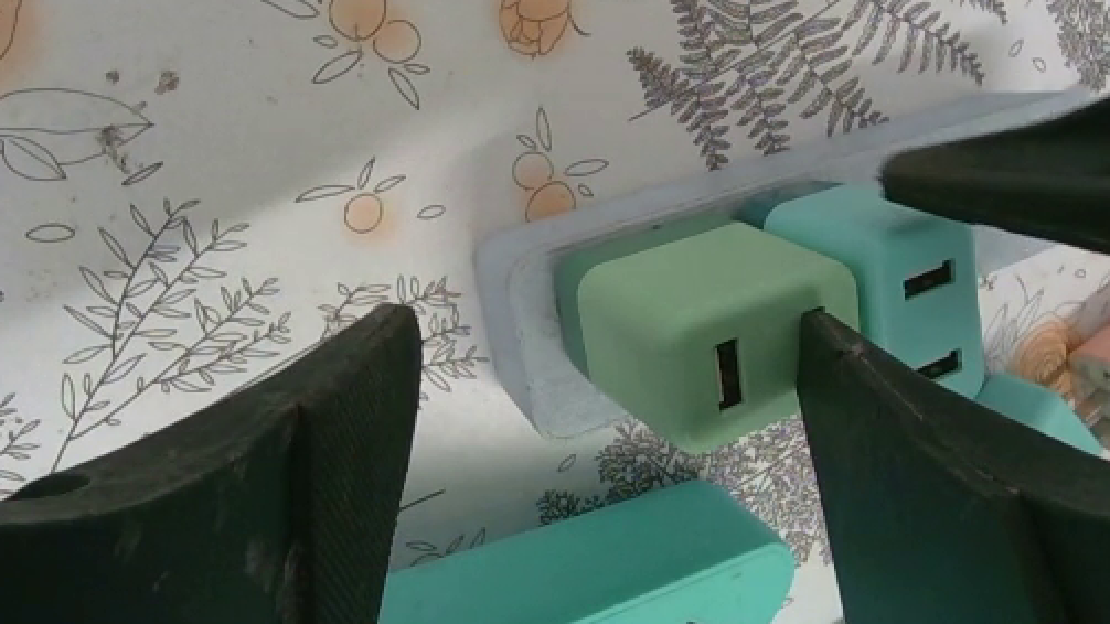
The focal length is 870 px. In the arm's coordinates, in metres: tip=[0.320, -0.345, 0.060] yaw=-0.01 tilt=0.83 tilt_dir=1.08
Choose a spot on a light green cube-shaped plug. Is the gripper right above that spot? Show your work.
Light green cube-shaped plug: at (696, 340)
Spot straight below the gripper: (603, 326)
Offset right in the image ≈ 0.006 m
Offset up in the image ≈ 0.002 m
Image right, in the arm's axes = (cos(yaw), sin(yaw)) = (cos(-0.01), sin(-0.01)) = (1.000, -0.010)
Image up, in the arm's axes = (-sin(yaw), cos(yaw)) = (0.010, 1.000)
Move = offset right × image right + offset up × image up = 0.006 × (1.000, -0.010) + 0.002 × (0.010, 1.000) = (0.006, 0.002) m
Goal = tip + move = (0.320, -0.345) + (0.006, 0.002) = (0.326, -0.343) m
Distance to move = √(0.006² + 0.002²) = 0.006 m
Lined up (within 0.02 m)? 0.006 < 0.02, so yes
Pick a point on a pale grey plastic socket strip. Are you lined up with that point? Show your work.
Pale grey plastic socket strip: at (526, 327)
Spot straight below the gripper: (603, 326)
Offset right in the image ≈ 0.000 m
Offset up in the image ≈ -0.010 m
Image right, in the arm's axes = (cos(yaw), sin(yaw)) = (cos(-0.01), sin(-0.01)) = (1.000, -0.010)
Image up, in the arm's axes = (-sin(yaw), cos(yaw)) = (0.010, 1.000)
Move = offset right × image right + offset up × image up = 0.000 × (1.000, -0.010) + (-0.010) × (0.010, 1.000) = (0.000, -0.010) m
Goal = tip + move = (0.320, -0.345) + (0.000, -0.010) = (0.320, -0.355) m
Distance to move = √(0.000² + (-0.010)²) = 0.010 m
Lined up (within 0.02 m)? 0.010 < 0.02, so yes
